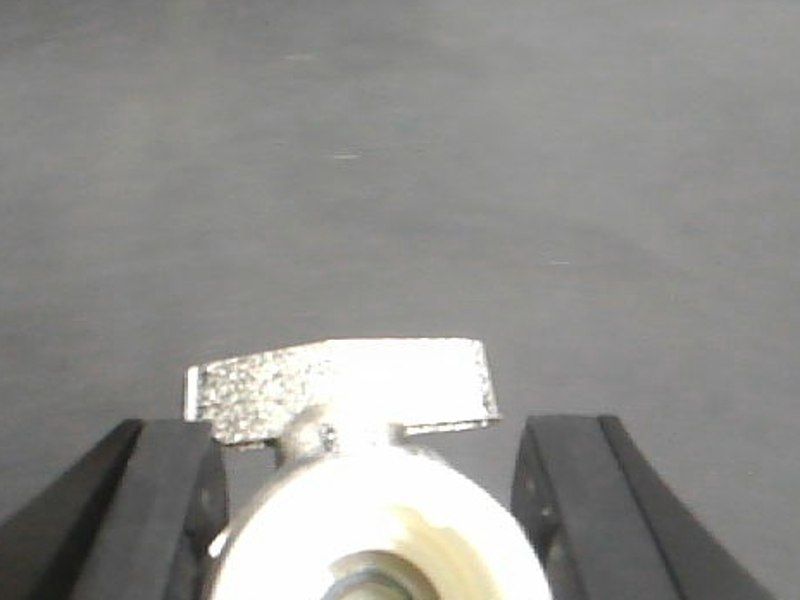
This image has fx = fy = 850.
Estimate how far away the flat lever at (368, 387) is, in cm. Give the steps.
Actual span ≈ 5.5 cm
Endpoints: (186, 400), (490, 379)
Apparent span = √((490 - 186)² + (400 - 379)²) = 305 px
Distance = focal length · actual span / apparent span = 850 · 5.5 / 305 = 15.3 cm
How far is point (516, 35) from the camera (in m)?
0.735
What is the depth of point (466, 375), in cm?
15.3
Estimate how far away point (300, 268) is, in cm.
56.4
